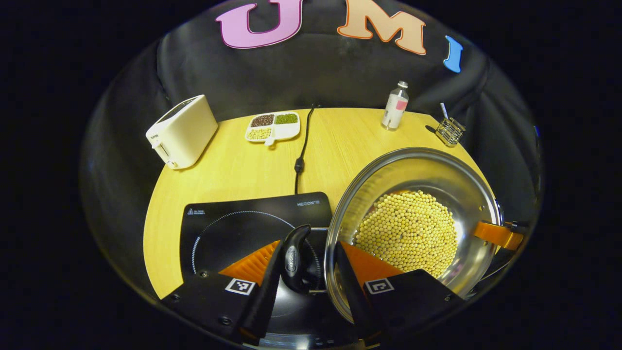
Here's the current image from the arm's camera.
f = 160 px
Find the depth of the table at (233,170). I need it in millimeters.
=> I'd estimate 332mm.
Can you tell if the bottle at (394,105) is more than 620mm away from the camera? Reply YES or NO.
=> NO
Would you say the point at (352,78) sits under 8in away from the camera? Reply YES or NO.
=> NO
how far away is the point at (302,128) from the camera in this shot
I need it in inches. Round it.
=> The depth is 17in.
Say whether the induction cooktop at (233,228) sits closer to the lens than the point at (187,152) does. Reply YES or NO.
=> YES
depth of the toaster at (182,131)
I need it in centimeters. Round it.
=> Close to 27cm.
